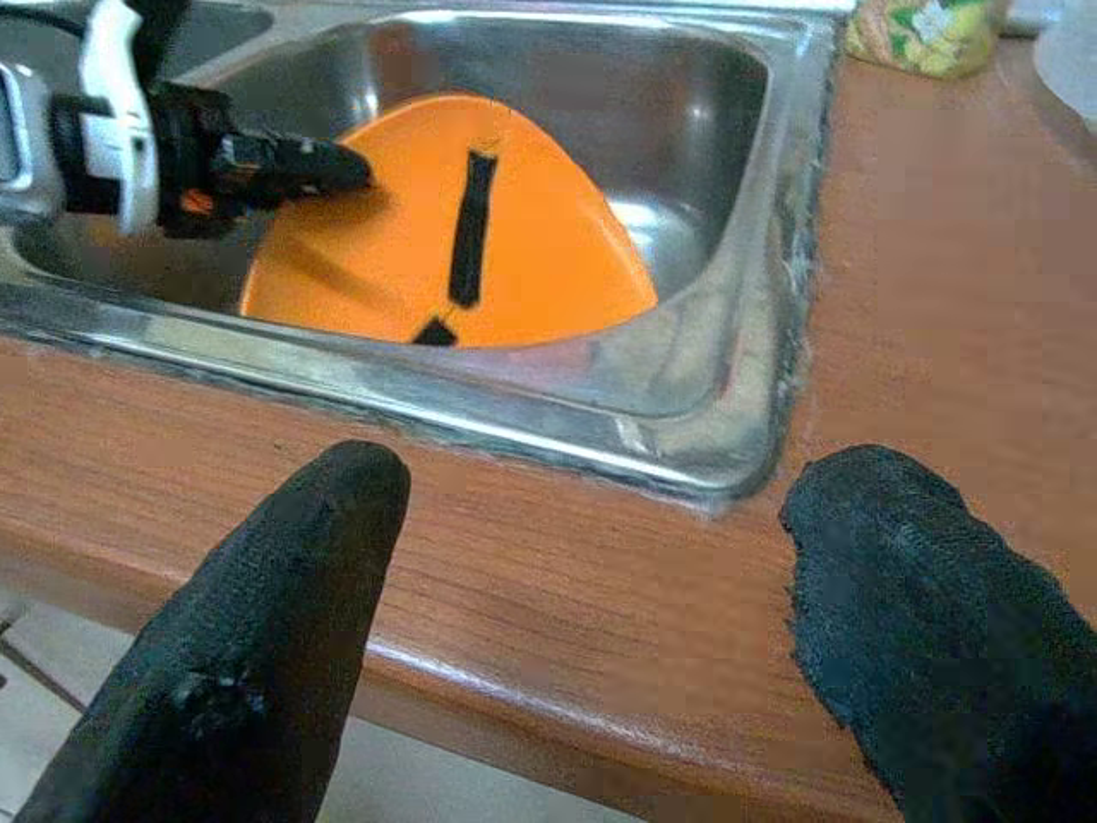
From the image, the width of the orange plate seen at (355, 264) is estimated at 17.9 centimetres.
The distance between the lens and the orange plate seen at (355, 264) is 36.5 centimetres.
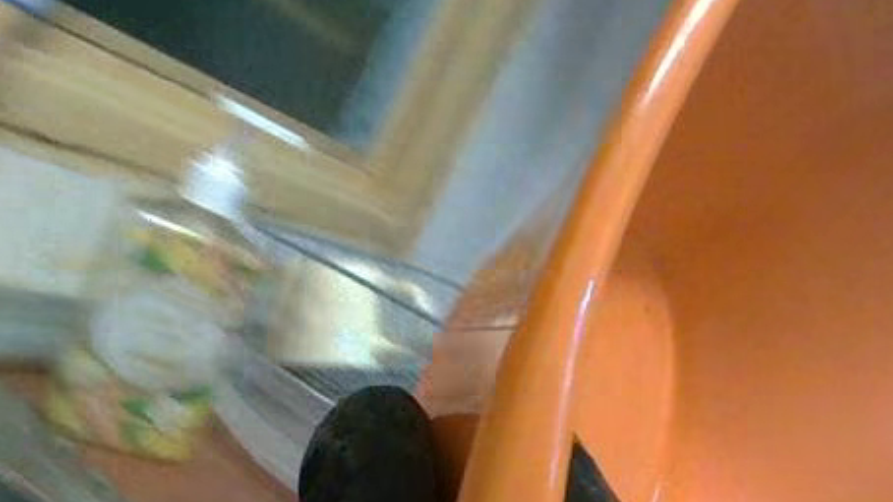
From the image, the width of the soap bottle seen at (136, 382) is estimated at 7.1 centimetres.
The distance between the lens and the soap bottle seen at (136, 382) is 38.5 centimetres.
